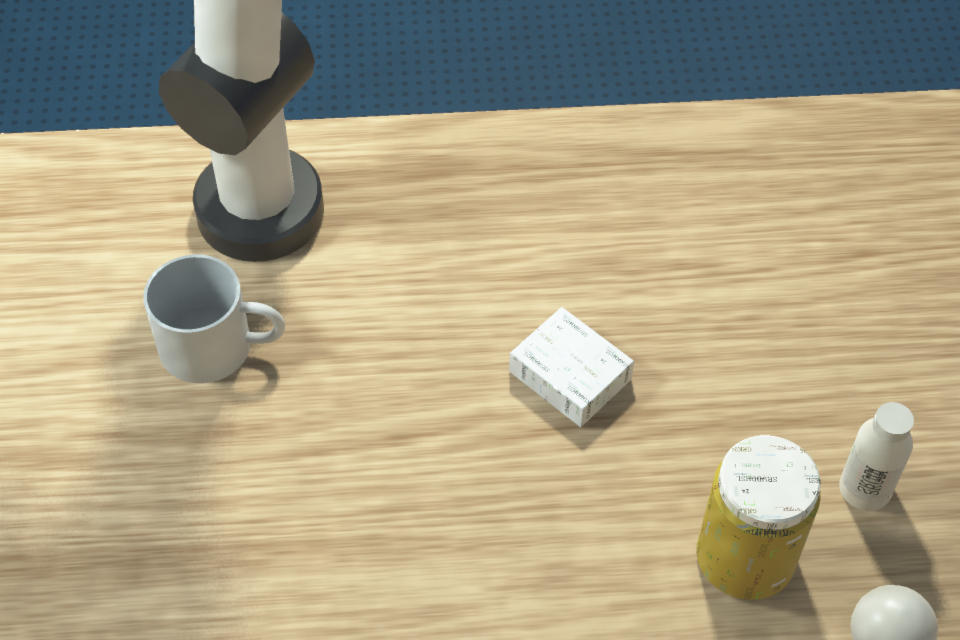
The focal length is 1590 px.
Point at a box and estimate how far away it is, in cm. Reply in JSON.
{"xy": [571, 366], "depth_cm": 139.5}
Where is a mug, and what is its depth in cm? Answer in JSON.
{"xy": [199, 305], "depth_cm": 145.8}
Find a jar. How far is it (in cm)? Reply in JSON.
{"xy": [758, 517], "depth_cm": 119.3}
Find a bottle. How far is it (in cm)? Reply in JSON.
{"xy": [878, 458], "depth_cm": 128.4}
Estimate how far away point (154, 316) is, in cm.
136.2
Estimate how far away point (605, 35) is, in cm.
255.8
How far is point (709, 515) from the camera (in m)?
1.25
